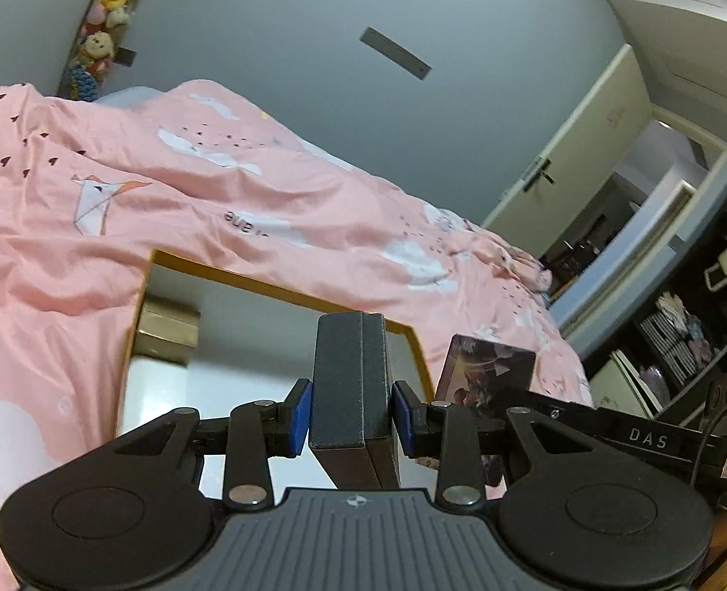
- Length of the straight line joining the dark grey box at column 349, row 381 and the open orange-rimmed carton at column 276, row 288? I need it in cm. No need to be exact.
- 22 cm
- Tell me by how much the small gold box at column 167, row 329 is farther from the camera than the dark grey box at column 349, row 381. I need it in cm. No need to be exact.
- 16 cm
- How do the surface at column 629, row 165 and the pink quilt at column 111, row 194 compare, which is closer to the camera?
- the pink quilt at column 111, row 194
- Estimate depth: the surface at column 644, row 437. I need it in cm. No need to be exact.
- 13 cm
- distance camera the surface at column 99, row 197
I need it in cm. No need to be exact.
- 34 cm
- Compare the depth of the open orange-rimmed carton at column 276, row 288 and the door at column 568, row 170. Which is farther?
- the door
